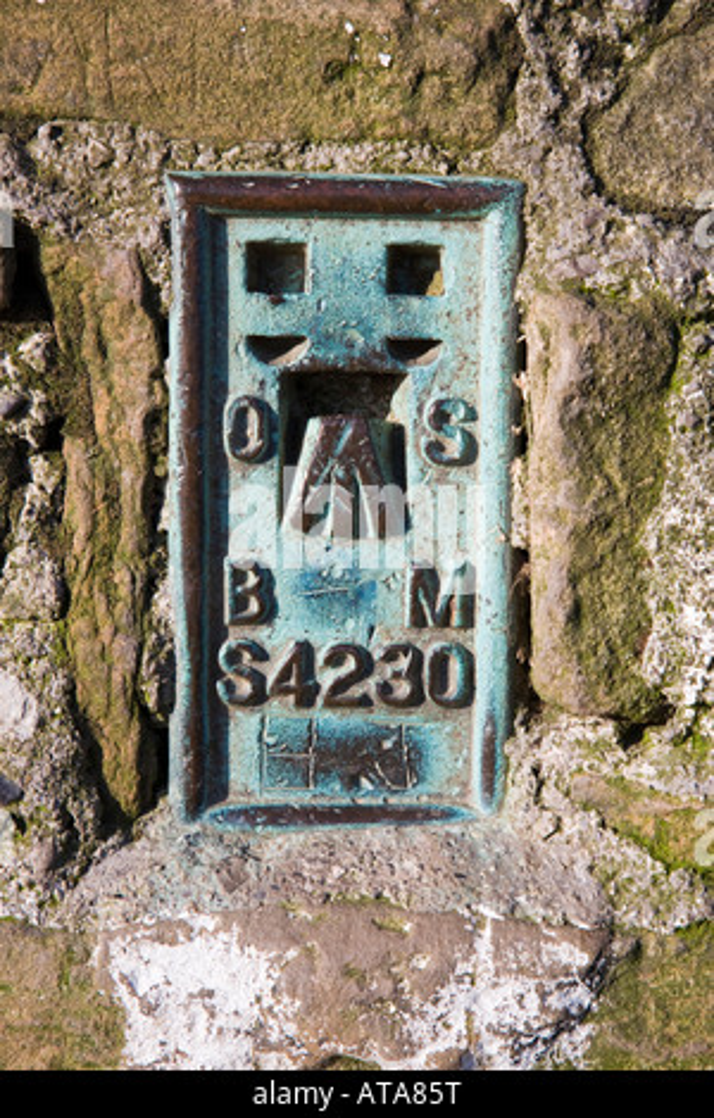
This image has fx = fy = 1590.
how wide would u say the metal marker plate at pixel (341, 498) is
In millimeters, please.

90

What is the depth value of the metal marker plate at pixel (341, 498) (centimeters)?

42.4

